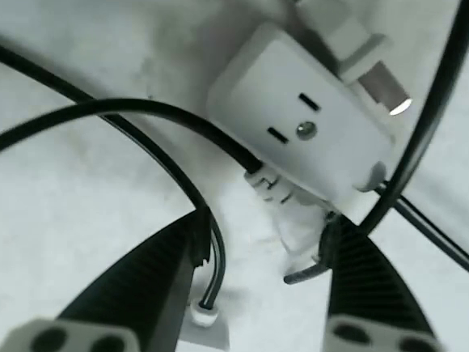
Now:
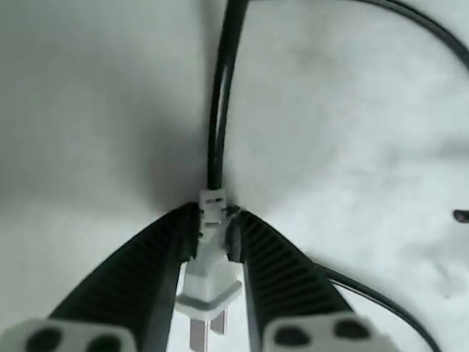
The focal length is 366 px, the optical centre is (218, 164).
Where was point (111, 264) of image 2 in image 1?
on the gripper
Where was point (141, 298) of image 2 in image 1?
on the gripper
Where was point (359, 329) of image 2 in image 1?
on the gripper
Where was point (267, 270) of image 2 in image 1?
on the gripper
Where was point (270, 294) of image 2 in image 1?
on the gripper
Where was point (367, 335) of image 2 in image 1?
on the gripper
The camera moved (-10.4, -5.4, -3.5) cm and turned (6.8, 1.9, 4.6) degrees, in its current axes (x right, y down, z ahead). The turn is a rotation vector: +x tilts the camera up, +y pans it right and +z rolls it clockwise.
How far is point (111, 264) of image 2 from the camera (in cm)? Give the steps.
Same point in image 1: it moves with the camera, so can't triangulate
Depth ≈ 10.0 cm
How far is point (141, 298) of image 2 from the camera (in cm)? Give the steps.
Same point in image 1: it moves with the camera, so can't triangulate
Depth ≈ 8.9 cm
